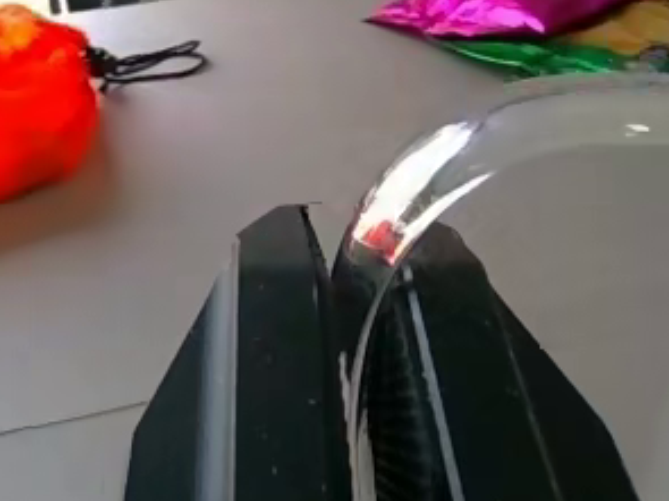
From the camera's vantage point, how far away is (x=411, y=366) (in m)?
0.071

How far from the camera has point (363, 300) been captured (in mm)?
80

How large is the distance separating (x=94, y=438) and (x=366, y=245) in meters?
0.193

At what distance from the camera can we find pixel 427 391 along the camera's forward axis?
0.069m

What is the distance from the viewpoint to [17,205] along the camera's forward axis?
14.68 inches

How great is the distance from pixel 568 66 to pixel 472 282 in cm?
39.4

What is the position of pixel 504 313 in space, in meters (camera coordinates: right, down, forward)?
(0.014, 0.005, 0.077)

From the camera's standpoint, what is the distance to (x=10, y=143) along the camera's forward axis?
34.8 cm

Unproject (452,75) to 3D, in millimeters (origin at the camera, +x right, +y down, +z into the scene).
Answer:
(63, -94, 480)

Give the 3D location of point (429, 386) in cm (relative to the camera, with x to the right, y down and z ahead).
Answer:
(0.7, 1.0, 6.9)

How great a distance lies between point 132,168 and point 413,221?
33.2cm

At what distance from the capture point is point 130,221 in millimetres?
360

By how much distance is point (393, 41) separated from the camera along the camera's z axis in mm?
526

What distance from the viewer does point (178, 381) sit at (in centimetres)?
7.1

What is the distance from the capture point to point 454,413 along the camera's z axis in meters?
0.067
